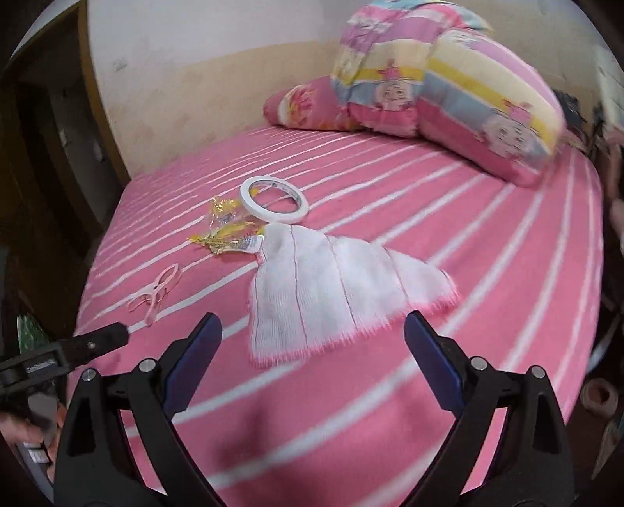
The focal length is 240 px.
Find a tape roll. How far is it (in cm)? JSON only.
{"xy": [252, 206], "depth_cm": 30.4}
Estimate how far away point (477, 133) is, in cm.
33.7
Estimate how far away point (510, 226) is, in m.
0.24
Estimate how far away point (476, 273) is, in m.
0.20
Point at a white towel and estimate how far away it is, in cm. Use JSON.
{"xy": [321, 291], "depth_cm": 21.4}
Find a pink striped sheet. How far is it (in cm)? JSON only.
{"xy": [350, 425], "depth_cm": 13.0}
